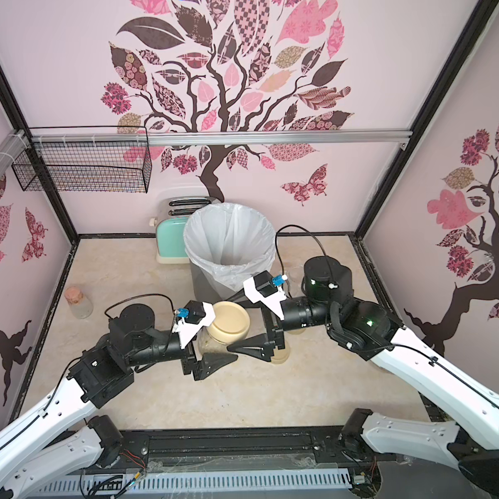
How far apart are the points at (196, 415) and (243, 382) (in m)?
0.158
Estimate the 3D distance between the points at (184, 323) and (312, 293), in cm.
21.8
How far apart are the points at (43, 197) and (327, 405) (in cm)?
112.5
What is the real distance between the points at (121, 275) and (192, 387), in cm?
48.7
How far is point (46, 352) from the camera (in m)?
0.919
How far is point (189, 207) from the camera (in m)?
1.065
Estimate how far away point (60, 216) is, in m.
1.147
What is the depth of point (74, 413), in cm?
45.7
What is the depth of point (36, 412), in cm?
44.7
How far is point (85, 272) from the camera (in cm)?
111.4
